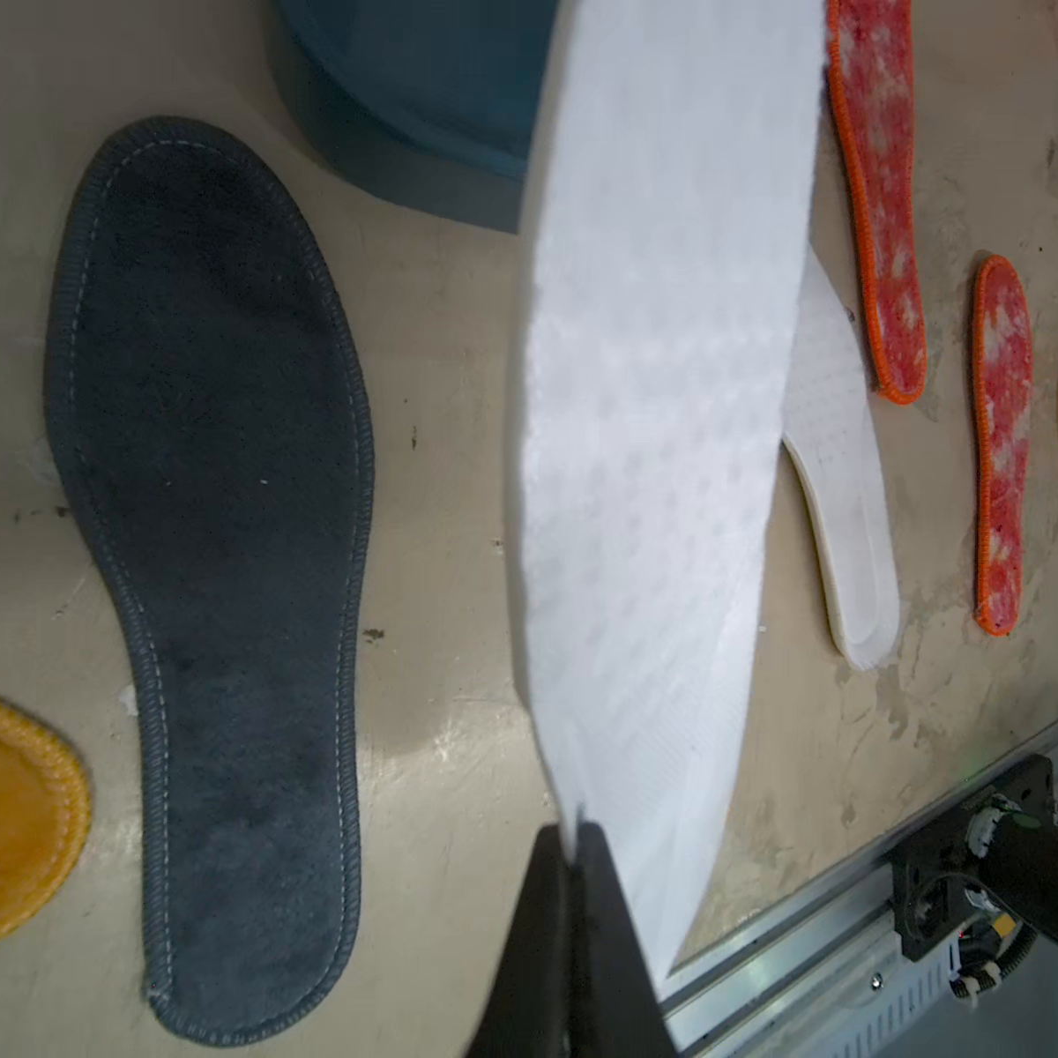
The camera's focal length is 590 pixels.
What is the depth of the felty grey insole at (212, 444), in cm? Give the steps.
True size ≈ 26.2 cm
Endpoints: (154, 118), (312, 1007)
Apparent size = √((312 − 154)² + (1007 − 118)²) = 903 px
Depth = focal length × true size / apparent size = 590 × 26.2 / 903 = 17.1 cm
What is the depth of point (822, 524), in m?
0.313
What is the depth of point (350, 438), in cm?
19.6
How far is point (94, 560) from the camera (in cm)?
16.7
